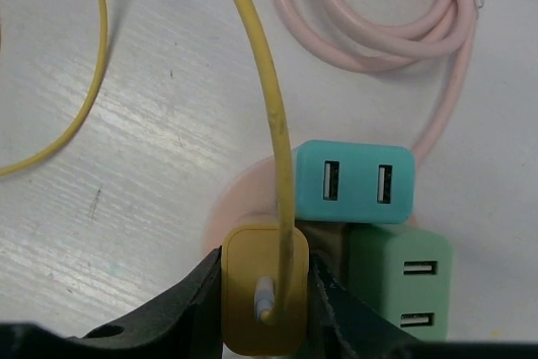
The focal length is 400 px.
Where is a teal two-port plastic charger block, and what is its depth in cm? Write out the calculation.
Pixel: (356, 183)
Edge pixels: (351, 222), (355, 144)
Span in pixels = √((355 − 351)² + (222 − 144)²) = 78 px
Physical span ≈ 2.6 cm
Depth = focal length × physical span / span in pixels = 400 × 2.6 / 78 = 13.3 cm
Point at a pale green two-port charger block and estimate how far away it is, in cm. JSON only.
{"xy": [400, 282], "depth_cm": 13.4}
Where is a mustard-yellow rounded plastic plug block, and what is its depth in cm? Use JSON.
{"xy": [246, 322], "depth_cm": 12.5}
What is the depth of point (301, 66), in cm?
19.0
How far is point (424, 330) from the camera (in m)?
0.135
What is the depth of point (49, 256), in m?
0.182
